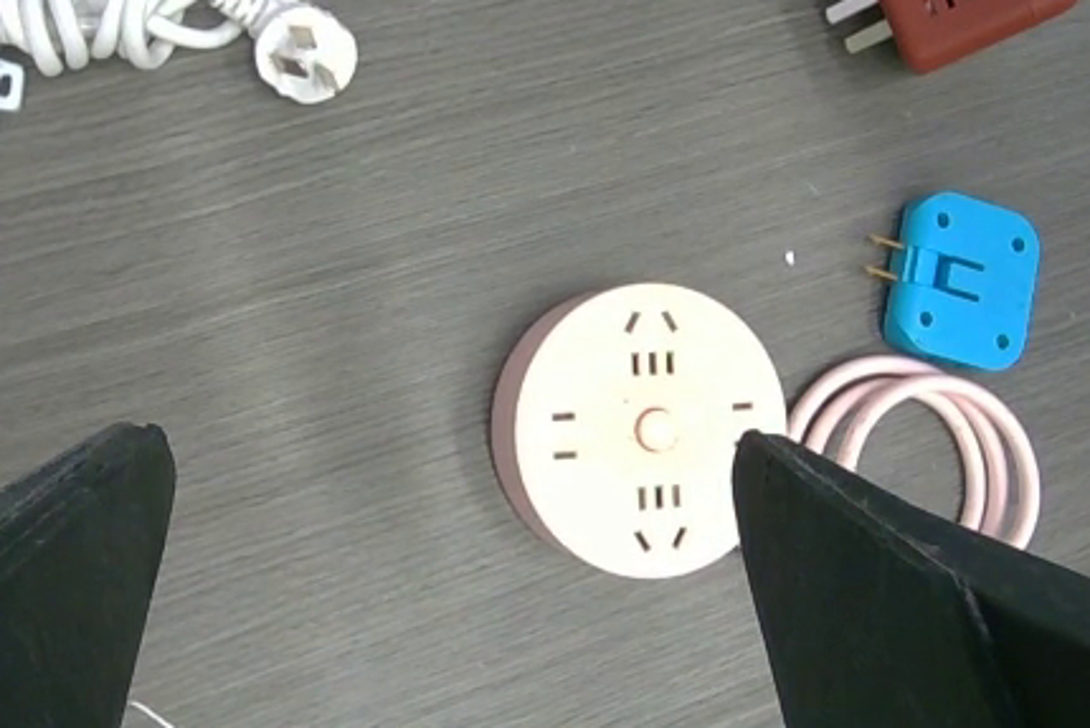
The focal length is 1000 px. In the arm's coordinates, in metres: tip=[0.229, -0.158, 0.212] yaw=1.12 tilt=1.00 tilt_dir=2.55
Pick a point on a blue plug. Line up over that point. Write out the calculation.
Blue plug: at (964, 260)
Going straight down, the gripper lands at: (327, 441)
Error right in the image ≈ 0.245 m
Error up in the image ≈ 0.071 m
Image right, in the arm's axes = (cos(yaw), sin(yaw)) = (cos(1.12), sin(1.12)) = (0.436, 0.900)
Image up, in the arm's axes = (-sin(yaw), cos(yaw)) = (-0.900, 0.436)
Move = error right × image right + error up × image up = 0.245 × (0.436, 0.900) + 0.071 × (-0.900, 0.436) = (0.043, 0.251) m
Goal = tip + move = (0.229, -0.158) + (0.043, 0.251) = (0.272, 0.093) m
Length of the move = √(0.043² + 0.251²) = 0.255 m
Lined up already (within 0.02 m)? 0.255 ≥ 0.02, so no
